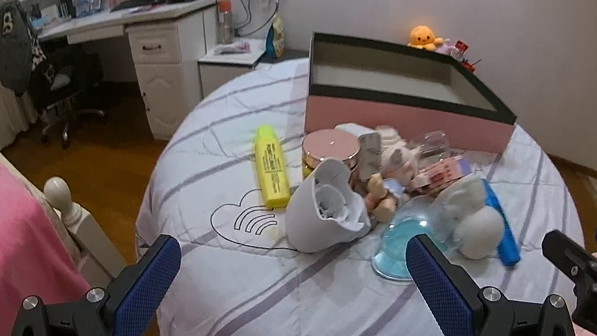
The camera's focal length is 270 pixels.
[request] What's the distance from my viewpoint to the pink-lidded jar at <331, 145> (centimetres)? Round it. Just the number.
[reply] 21
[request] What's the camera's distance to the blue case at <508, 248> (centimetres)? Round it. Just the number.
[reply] 17
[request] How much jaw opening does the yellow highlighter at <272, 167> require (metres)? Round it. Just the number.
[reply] 0.03
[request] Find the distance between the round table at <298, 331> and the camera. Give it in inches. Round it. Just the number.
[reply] 6
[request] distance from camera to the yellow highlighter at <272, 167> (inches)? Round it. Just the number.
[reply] 9
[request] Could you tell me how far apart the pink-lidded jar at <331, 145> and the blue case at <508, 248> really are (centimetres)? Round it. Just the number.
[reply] 19
